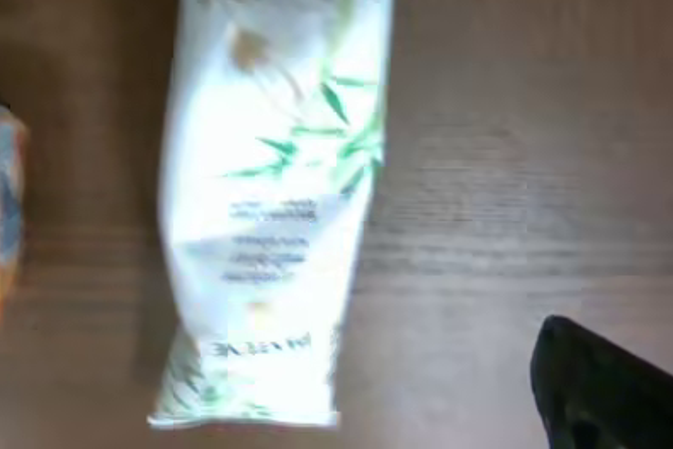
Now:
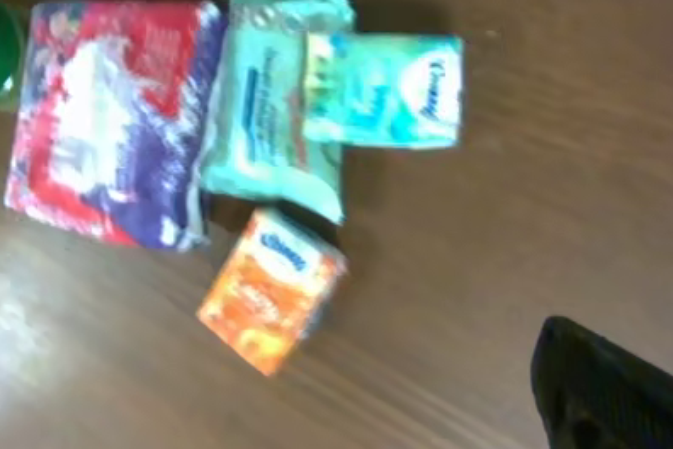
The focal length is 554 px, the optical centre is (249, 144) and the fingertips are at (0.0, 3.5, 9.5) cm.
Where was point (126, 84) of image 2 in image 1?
out of view
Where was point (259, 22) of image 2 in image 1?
out of view
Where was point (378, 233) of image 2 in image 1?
[41, 42]
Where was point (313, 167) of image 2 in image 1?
out of view
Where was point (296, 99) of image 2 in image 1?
out of view
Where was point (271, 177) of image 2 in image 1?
out of view
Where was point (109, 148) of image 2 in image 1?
out of view
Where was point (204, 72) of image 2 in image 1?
out of view
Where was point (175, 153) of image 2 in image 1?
out of view
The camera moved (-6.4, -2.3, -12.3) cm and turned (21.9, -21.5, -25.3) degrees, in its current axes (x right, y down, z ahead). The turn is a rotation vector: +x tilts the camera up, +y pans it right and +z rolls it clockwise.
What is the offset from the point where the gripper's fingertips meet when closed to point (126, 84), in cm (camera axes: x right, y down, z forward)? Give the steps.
Same point in image 1: out of view, so can't triangulate
Estimated depth ~ 29.0 cm
Right of the camera = (x - centre x) * depth / focal length = (126 - 249) * 29.0 / 554 = -6.4 cm
Down from the camera = (y - centre y) * depth / focal length = (84 - 144) * 29.0 / 554 = -3.1 cm
From the fingertips = (right, down, depth) - fingertips = (-6.4, -3.1, 29.0) - (0.0, 3.5, 9.5) = (-6.4, -6.6, 19.5) cm
If I closed now, would that point be between the fingertips? no
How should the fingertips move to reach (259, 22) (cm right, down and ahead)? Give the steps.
Same point in image 1: out of view, so can't triangulate
Estimated depth ~ 28.1 cm
Right of the camera = (x - centre x) * depth / focal length = (259 - 249) * 28.1 / 554 = 0.5 cm
Down from the camera = (y - centre y) * depth / focal length = (22 - 144) * 28.1 / 554 = -6.2 cm
From the fingertips = (right, down, depth) - fingertips = (0.5, -6.2, 28.1) - (0.0, 3.5, 9.5) = (0.5, -9.7, 18.6) cm
If I closed now, would that point be between the fingertips? no
